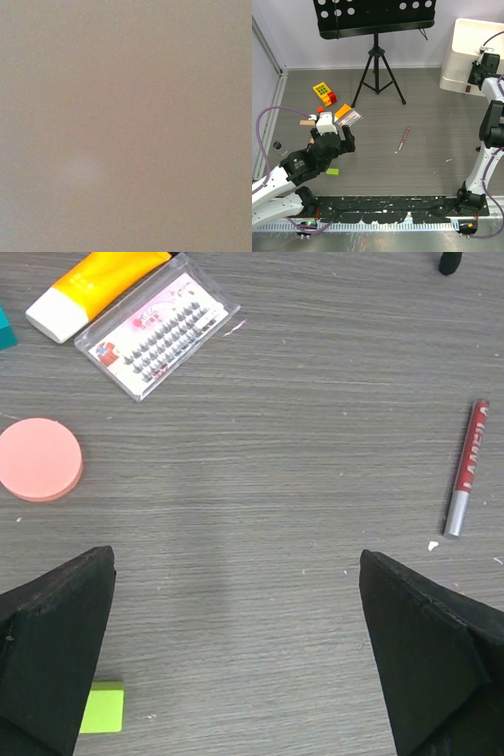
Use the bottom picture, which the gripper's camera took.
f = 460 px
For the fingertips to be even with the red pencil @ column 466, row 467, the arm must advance 19.0 centimeters.
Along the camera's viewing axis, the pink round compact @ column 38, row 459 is 29.7 centimeters out.
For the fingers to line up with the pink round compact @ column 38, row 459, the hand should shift 13.2 centimeters left.
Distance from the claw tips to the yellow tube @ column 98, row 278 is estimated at 27.6 centimeters.
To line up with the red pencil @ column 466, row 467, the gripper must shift right.
